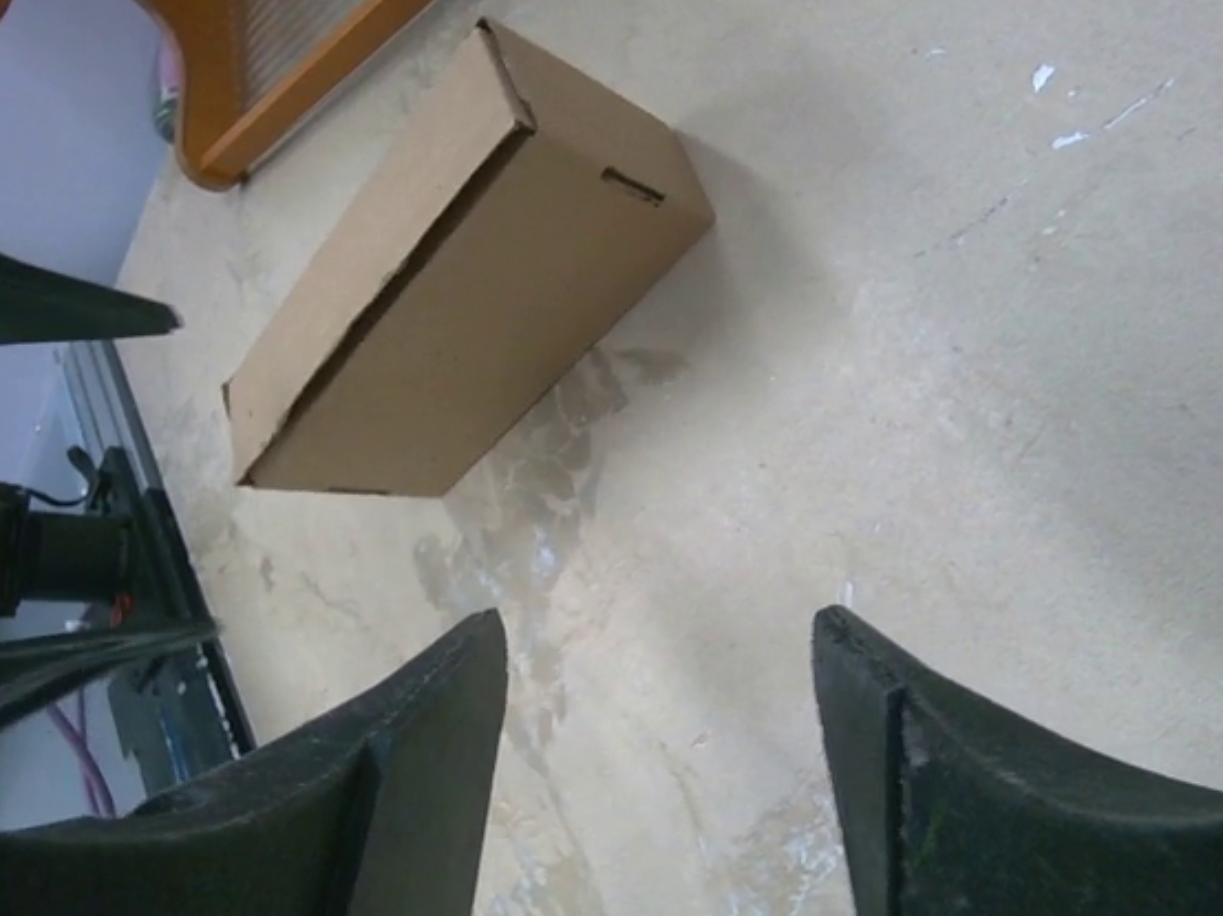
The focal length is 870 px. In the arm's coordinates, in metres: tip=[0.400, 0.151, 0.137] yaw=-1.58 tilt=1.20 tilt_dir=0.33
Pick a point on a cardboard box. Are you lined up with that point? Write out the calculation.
Cardboard box: at (537, 199)
Going straight down, the gripper lands at: (947, 644)
Gap right in the image ≈ -0.087 m
Gap up in the image ≈ 0.135 m
Image right, in the arm's axes = (cos(yaw), sin(yaw)) = (cos(-1.58), sin(-1.58)) = (-0.009, -1.000)
Image up, in the arm's axes = (-sin(yaw), cos(yaw)) = (1.000, -0.009)
Move = gap right × image right + gap up × image up = -0.087 × (-0.009, -1.000) + 0.135 × (1.000, -0.009) = (0.136, 0.086) m
Goal = tip + move = (0.400, 0.151) + (0.136, 0.086) = (0.536, 0.237) m
Distance to move = √(0.136² + 0.086²) = 0.161 m
Lined up (within 0.02 m)? 0.161 ≥ 0.02, so no
